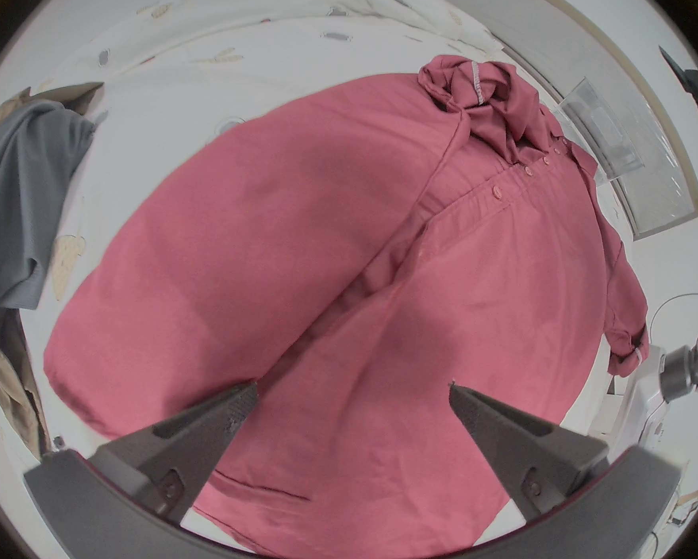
The spot at pixel <313, 460> is at a depth of 8.7 cm.
The estimated depth of the spot at pixel <525, 329> from the camera is 12.4 cm.
As far as I can tell, the spot at pixel <475, 424> is 6.3 cm from the camera.
The estimated depth of the spot at pixel <493, 392> from the camera is 11.0 cm.
From the viewpoint of this photo, the spot at pixel <495, 282> is 12.9 cm away.
The spot at pixel <504, 365> has a depth from the camera of 11.6 cm.
The spot at pixel <359, 186> appears at a camera distance of 11.7 cm.
Measured point to point, the spot at pixel <359, 186> and the spot at pixel <313, 460> are 15.7 cm apart.
